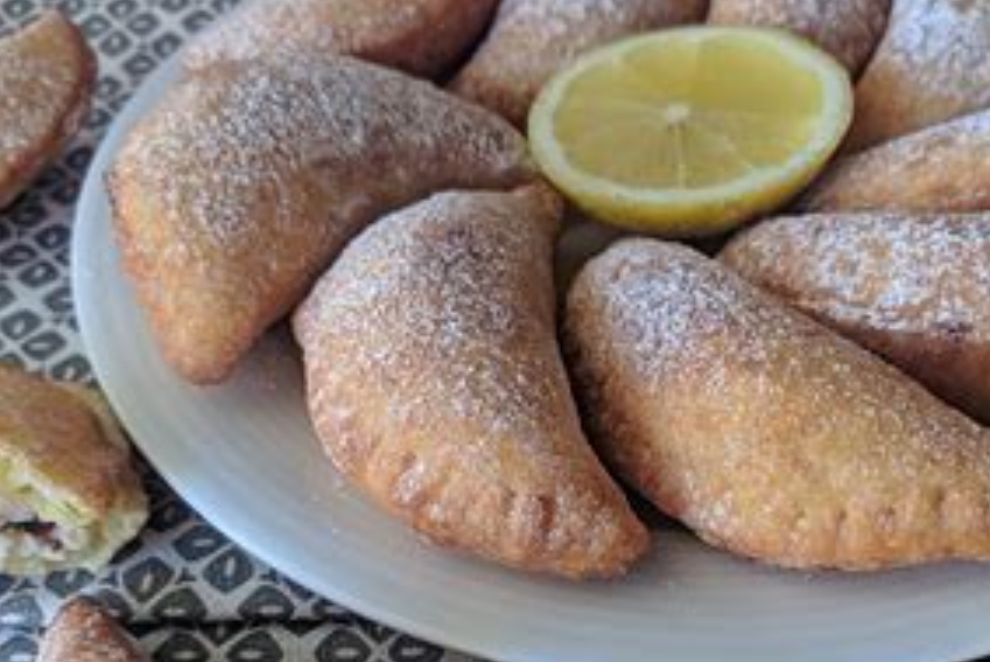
Checking: how far is the white ceramic plate from my camera right now? Answer in millimeters. Say it as you would aloud.
Answer: Four hundred sixty-one millimetres
Which has the larger distance to the camera, point 418,8 or point 942,593?
Answer: Point 418,8
camera to the lemon slice @ 690,127 distance pls
Answer in millimeters. Say it as you would aloud.
Answer: Five hundred twenty-two millimetres
Can you tell how far point 106,334 is from the camera? Answer in millimeters. Say it as you would aloud.
Answer: Five hundred two millimetres
distance from point 106,334 to the lemon slice @ 690,127? Answer in millimeters. Say it as you would aloud.
Answer: One hundred twenty-seven millimetres
